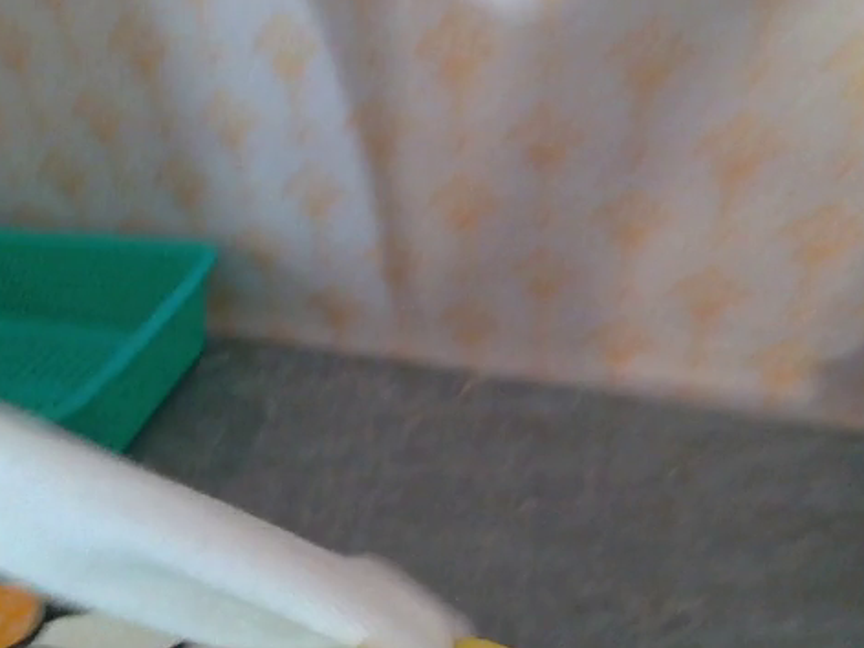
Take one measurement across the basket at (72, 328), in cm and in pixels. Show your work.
Actual span ≈ 18.8 cm
Edges: (26, 411), (37, 235)
Span in pixels = √((37 − 26)² + (411 − 235)²) = 176 px
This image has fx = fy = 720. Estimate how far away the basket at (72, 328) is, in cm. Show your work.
Depth = focal length × actual span ÷ span in pixels = 720 × 18.8 ÷ 176 = 76.9 cm
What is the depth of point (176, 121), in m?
0.647
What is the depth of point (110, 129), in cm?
67.5
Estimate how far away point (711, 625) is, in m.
0.481
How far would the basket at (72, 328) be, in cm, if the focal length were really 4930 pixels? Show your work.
Depth = focal length × actual span ÷ span in pixels = 4930 × 18.8 ÷ 176 = 526.6 cm
